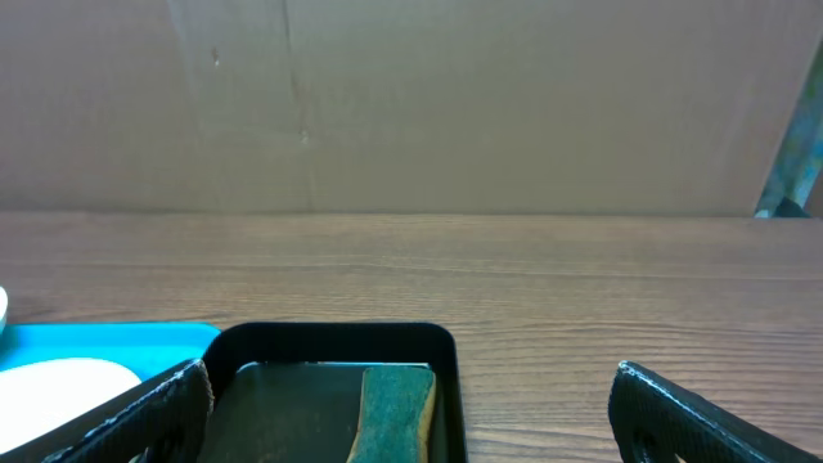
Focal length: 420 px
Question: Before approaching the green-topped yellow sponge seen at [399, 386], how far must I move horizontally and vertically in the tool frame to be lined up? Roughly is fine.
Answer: Shift 0.01 m left and 0.15 m down.

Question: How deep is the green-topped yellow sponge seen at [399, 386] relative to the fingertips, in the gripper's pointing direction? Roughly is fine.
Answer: Estimated 0.15 m.

